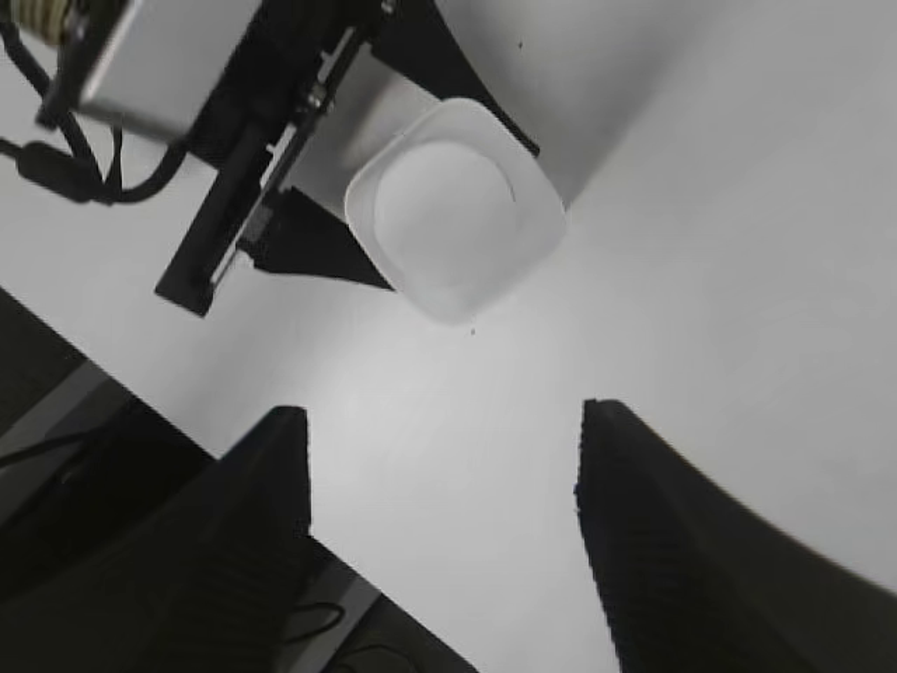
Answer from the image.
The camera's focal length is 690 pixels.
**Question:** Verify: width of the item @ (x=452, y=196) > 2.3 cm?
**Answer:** Yes

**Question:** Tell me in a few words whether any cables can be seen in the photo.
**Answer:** yes, black cables

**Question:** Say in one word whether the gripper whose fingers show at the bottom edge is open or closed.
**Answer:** open

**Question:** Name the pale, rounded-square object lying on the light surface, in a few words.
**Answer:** a small white container

